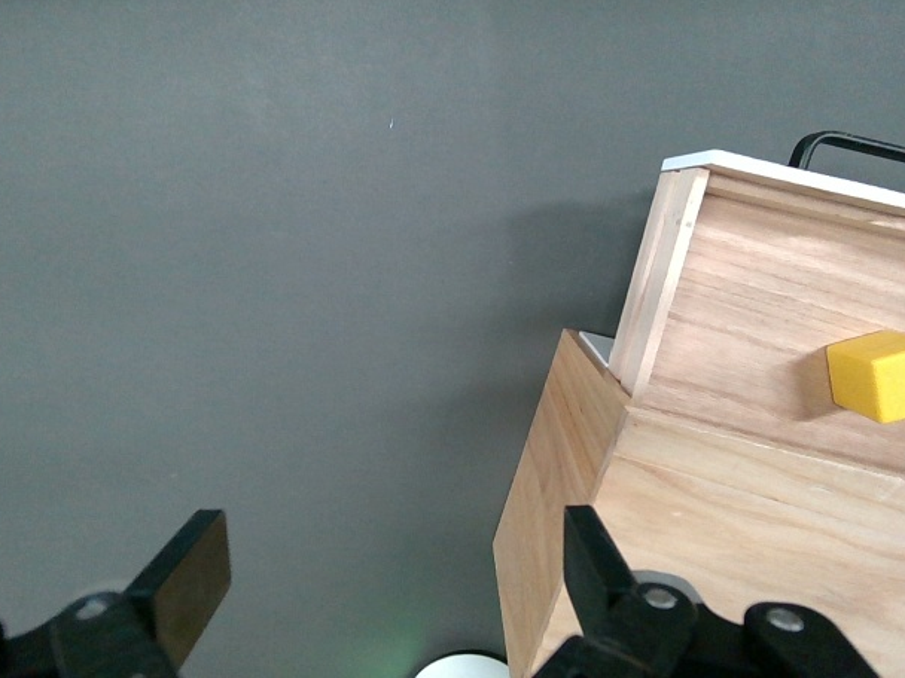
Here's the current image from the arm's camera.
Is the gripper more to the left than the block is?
Yes.
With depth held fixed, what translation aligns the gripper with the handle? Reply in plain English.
Correction is 29.1 cm to the right and 16.5 cm up.
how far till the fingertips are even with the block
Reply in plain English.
23.8 cm from the fingertips.
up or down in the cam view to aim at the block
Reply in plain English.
Nudge it up.
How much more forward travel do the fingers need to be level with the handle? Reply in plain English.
23.1 cm from the fingertips.
